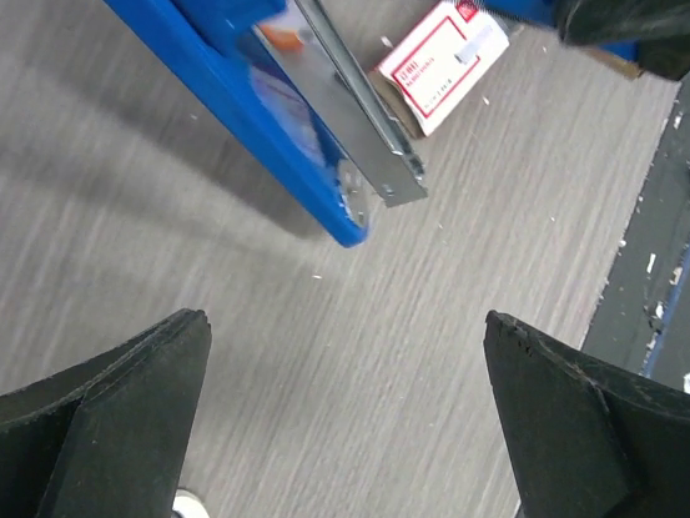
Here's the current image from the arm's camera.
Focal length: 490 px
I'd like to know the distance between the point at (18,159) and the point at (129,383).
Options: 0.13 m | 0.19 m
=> 0.13 m
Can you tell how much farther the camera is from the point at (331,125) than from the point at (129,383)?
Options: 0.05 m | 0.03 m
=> 0.05 m
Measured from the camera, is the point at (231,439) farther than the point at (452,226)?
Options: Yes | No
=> No
